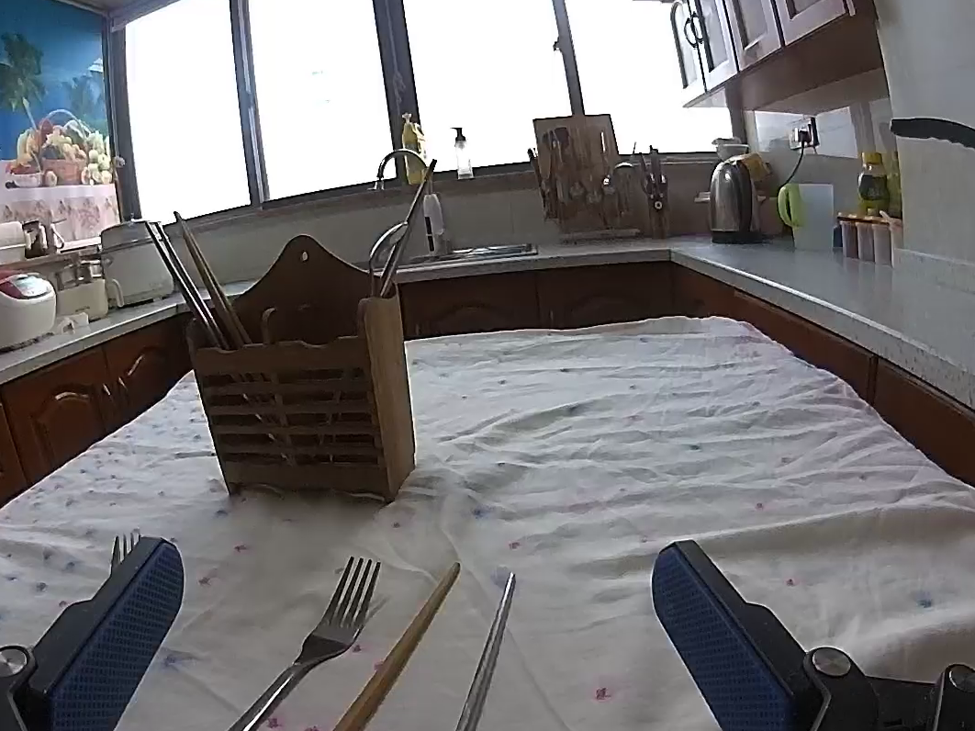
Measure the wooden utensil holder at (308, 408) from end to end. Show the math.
True size: about 18.4 cm
Opposite edges: (285, 247), (313, 489)
Size in the image = sqrt((313 - 285)^2 + (489 - 247)^2) = 244 px
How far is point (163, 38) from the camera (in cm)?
205.7
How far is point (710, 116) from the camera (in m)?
1.77
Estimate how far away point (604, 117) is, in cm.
166.6
